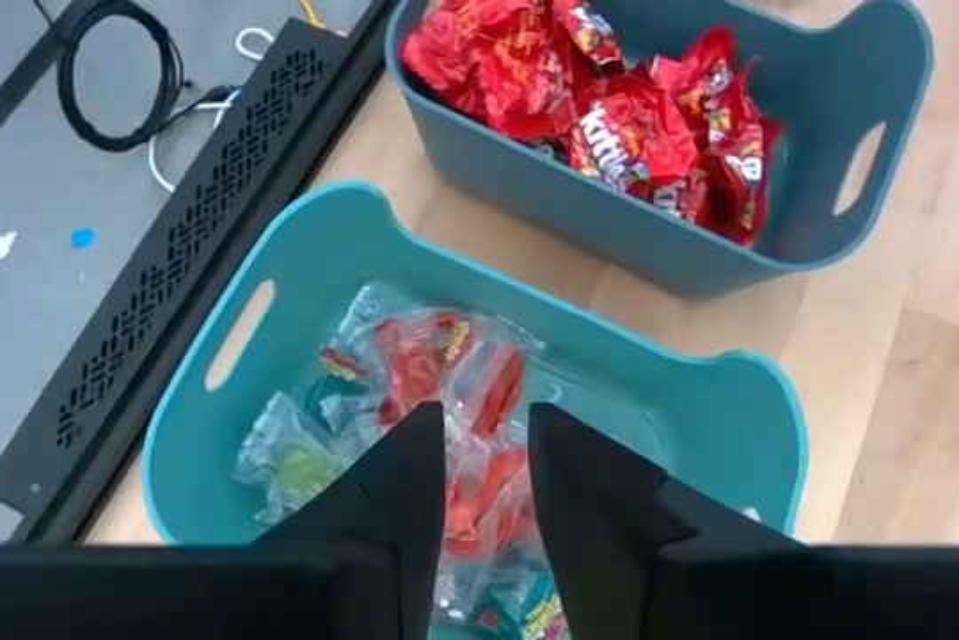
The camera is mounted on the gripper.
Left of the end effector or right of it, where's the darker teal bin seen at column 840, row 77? right
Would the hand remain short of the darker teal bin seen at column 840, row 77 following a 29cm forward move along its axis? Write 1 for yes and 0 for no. 0
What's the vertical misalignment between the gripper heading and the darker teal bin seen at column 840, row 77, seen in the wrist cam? up 7.3cm
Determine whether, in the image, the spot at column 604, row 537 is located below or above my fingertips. below
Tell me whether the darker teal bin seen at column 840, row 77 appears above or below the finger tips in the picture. above
